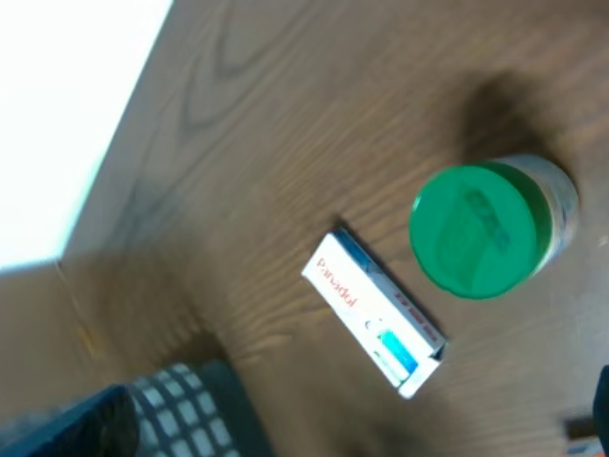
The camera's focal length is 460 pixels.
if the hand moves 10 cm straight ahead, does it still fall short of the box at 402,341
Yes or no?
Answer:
yes
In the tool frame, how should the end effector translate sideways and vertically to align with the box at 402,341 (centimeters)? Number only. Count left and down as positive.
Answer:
-3.3, 12.6
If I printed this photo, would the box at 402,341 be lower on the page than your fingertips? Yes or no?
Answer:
no
